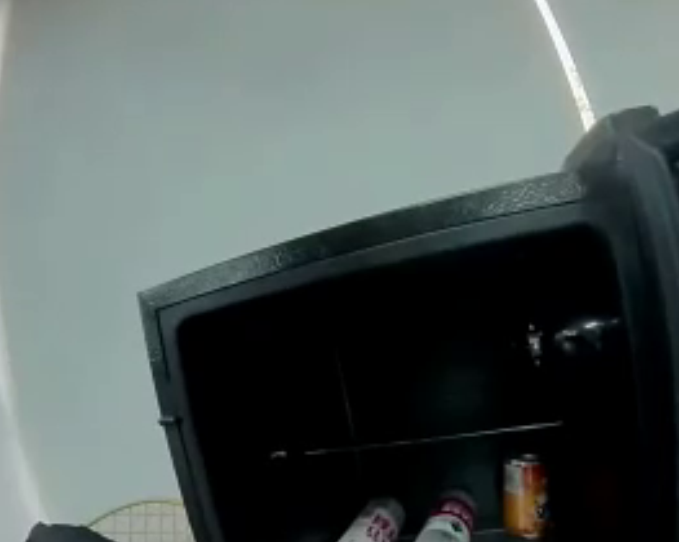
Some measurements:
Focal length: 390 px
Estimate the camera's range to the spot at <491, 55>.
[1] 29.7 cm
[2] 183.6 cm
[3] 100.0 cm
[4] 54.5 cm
3

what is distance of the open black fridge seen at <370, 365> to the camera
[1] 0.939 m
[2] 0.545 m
2

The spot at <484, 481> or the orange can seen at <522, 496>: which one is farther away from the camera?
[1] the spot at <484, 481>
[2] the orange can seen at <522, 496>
1

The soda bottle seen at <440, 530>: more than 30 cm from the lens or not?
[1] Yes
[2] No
1

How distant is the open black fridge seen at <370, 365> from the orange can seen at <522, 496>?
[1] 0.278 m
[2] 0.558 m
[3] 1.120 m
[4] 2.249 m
1

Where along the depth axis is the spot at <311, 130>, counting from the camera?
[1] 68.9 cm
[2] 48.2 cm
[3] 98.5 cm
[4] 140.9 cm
3

